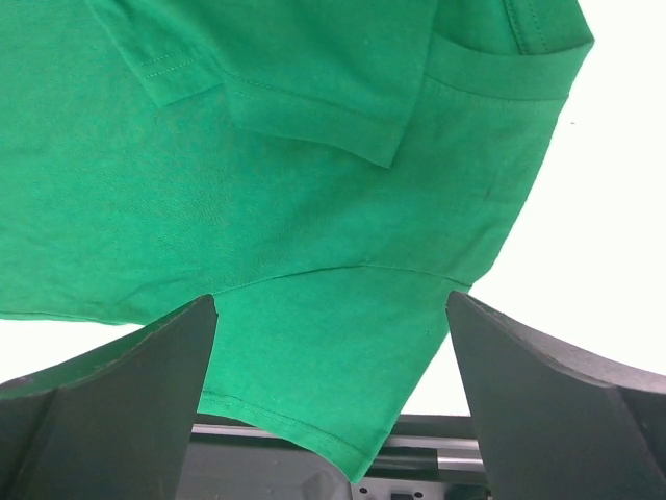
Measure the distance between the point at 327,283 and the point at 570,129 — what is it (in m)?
0.15

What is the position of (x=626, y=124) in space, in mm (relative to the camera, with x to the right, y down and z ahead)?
(133, -60, 183)

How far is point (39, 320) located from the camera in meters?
0.30

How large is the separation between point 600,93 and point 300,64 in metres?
0.14

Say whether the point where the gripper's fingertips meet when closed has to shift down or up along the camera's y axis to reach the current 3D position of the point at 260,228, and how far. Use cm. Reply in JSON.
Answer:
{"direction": "up", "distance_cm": 3.3}

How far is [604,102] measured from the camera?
181 millimetres

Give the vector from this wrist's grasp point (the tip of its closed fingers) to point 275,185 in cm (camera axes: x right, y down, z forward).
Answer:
(-3.1, -5.6, 7.5)

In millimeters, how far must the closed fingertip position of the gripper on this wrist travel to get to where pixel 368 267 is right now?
87

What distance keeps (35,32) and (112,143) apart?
6.5 cm

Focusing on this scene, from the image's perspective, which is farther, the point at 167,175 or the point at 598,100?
the point at 167,175

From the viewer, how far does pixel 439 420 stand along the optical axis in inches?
10.71

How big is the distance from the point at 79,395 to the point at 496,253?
0.20 metres

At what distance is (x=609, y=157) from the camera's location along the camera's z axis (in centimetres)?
19.0

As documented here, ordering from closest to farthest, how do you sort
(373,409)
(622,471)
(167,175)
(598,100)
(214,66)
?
(622,471), (598,100), (214,66), (167,175), (373,409)

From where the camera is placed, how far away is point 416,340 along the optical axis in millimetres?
247

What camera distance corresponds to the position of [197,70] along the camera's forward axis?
0.21 m

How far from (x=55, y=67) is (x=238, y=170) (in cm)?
11.5

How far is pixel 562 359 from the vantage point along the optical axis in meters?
0.08

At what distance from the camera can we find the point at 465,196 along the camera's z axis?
0.21 m

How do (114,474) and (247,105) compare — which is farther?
(247,105)

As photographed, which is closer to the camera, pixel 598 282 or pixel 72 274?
pixel 598 282

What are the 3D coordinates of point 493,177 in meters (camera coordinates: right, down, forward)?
(0.079, -0.039, 0.200)

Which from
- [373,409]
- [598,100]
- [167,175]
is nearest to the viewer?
[598,100]

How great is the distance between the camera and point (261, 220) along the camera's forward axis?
9.21 inches

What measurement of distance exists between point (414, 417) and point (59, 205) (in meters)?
0.27

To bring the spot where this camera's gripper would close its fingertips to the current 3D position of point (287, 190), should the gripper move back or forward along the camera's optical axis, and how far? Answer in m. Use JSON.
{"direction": "forward", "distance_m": 0.074}

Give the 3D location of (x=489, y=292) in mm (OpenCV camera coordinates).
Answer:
(87, 20, 227)
